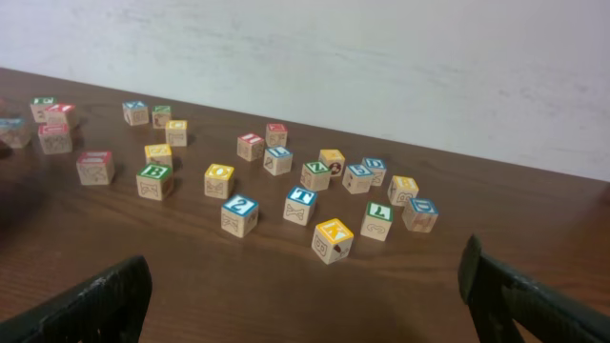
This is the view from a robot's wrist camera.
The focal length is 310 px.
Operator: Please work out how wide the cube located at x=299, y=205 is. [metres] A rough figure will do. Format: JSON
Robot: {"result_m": 0.03}
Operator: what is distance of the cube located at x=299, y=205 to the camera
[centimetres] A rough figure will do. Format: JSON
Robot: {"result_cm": 35}
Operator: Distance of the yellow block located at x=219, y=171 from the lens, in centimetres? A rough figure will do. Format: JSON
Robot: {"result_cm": 38}
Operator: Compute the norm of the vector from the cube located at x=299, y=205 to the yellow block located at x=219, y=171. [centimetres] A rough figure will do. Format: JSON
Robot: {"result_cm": 11}
